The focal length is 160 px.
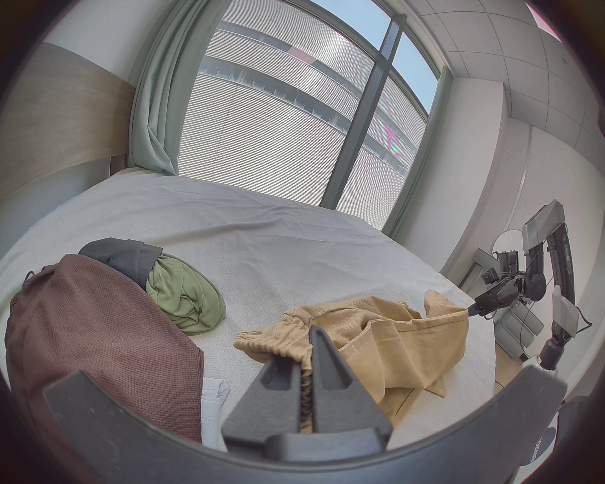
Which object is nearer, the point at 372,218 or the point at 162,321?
the point at 162,321

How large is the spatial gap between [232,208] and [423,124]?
250.8cm

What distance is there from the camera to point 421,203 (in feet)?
5.613

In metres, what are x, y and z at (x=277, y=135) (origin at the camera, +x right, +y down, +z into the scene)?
(-0.178, -0.772, 1.037)

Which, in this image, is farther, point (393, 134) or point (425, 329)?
point (393, 134)

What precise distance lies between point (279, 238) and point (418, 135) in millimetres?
2297

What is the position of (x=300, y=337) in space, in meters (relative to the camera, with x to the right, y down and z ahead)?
(-0.001, 0.045, 0.071)

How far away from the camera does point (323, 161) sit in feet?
4.367

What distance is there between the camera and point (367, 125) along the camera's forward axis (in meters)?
1.201

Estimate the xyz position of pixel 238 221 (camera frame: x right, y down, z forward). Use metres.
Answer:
(-0.213, -0.072, 0.524)

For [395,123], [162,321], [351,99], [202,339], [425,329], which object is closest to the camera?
[162,321]

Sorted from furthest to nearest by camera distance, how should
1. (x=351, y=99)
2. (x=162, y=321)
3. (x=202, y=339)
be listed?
(x=351, y=99) → (x=202, y=339) → (x=162, y=321)

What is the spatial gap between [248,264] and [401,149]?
2.081m

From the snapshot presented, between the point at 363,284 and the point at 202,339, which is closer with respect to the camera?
the point at 202,339

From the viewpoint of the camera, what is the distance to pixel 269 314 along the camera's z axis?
0.838ft

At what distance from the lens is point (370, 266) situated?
0.586 metres

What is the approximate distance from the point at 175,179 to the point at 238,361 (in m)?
0.957

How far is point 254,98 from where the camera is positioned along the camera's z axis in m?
0.828

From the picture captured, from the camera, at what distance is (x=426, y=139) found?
4.819 ft

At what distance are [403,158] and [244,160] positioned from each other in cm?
177.2

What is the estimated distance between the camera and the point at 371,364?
0.085 metres

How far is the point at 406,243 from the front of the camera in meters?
1.863

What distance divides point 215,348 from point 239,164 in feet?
3.702
